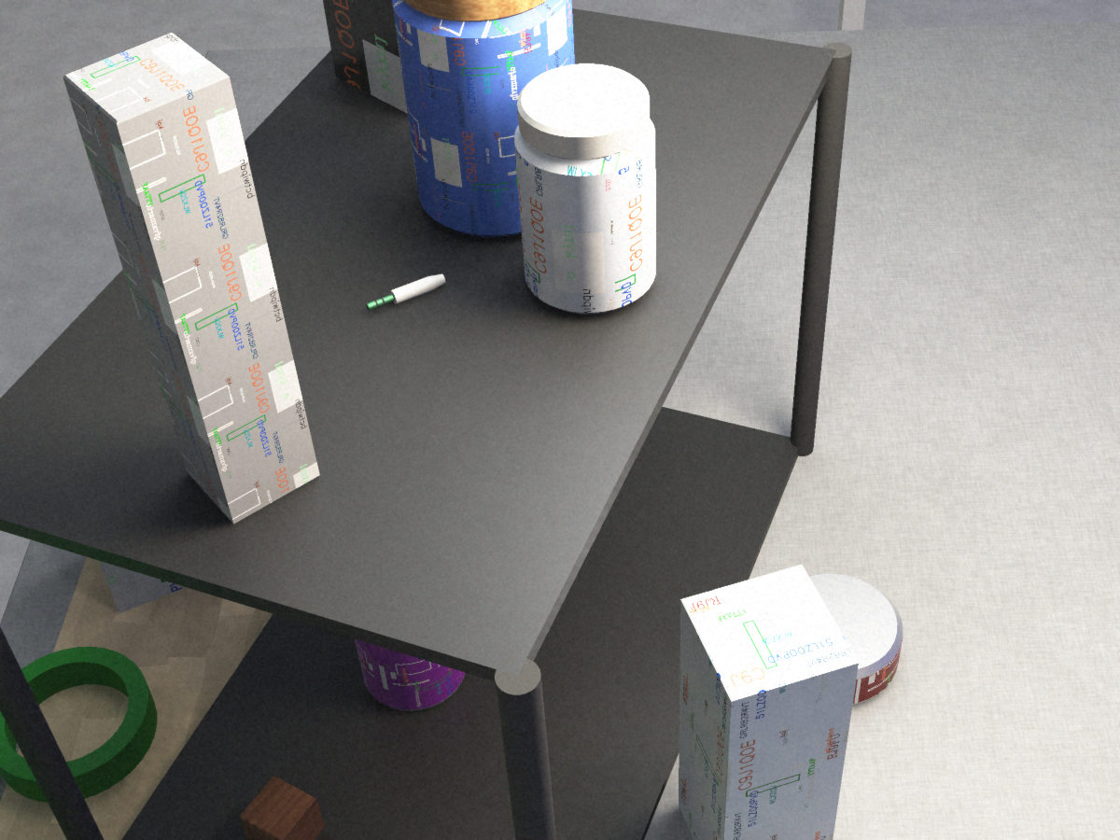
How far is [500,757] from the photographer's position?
922 millimetres

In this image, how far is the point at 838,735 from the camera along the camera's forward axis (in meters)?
0.77

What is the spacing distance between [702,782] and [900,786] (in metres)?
0.15

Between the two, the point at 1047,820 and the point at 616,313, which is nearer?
the point at 616,313

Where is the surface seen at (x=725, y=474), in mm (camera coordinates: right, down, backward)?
(118, 39, -1083)

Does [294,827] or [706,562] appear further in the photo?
[706,562]

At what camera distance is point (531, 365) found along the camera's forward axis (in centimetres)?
69.8

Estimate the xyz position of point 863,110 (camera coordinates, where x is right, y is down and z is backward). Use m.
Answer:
(0.286, -0.291, -1.427)

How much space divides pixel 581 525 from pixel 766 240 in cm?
71.4

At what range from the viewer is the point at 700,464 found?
42.99 inches

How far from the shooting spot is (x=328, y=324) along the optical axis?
0.73 metres

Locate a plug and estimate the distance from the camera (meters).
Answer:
(409,291), 0.732 meters

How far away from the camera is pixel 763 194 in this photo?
784mm

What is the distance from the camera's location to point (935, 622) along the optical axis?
991 millimetres

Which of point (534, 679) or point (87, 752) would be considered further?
point (87, 752)

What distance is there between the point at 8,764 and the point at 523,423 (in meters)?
0.45

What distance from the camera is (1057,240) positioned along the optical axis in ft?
4.17

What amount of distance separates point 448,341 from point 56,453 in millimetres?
183

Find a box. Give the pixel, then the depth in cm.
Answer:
(763,710), 73.7 cm
